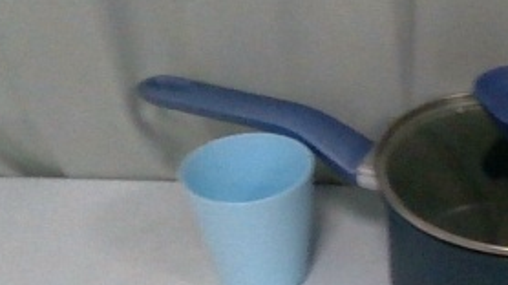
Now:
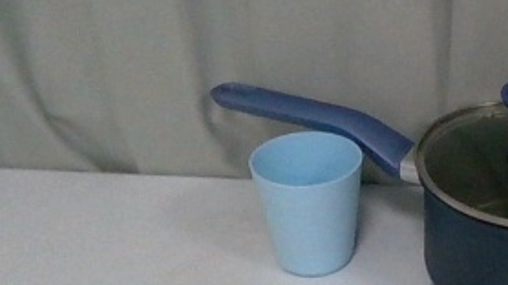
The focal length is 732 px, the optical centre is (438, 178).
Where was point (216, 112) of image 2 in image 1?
[147, 108]
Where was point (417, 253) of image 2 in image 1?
[381, 269]
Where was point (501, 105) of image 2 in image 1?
[474, 98]
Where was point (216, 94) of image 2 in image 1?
[144, 89]
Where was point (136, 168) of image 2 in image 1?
[61, 172]
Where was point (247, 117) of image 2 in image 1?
[182, 115]
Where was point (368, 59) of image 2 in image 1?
[319, 46]
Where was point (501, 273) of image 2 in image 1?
out of view
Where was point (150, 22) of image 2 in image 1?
[60, 7]
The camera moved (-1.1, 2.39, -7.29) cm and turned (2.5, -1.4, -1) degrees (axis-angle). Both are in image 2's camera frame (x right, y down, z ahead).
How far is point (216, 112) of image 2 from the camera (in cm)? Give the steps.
Same point in image 1: (147, 108)
Lens distortion: small
With the camera's turn undone = (147, 108) rotated by (-2.5, 1.4, 1) degrees = (169, 136)
Shift in x = 169 - 216 = -47 px
Pixels from centre = 169 - 438 = -269 px
Depth = (focal length * move right - pixels from centre * move ahead) / shift = (732 * (-1.1) - (-269) * (-7.29)) / (-47) = (-805.2 - 1961.01) / (-47) = -2766.21 / (-47) = 58.9 cm
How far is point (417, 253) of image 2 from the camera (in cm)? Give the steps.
Same point in image 1: (381, 269)
Lens distortion: small
With the camera's turn undone = (381, 269) rotated by (-2.5, 1.4, 1) degrees = (397, 301)
Shift in y = 301 - 253 = 48 px
Pixels from centre = 301 - 178 = 123 px
Depth = (focal length * move down - pixels from centre * move ahead) / shift = (732 * 2.39 - 123 * (-7.29)) / 48 = (1749.48 - (-896.67)) / 48 = 2646.15 / 48 = 55.1 cm
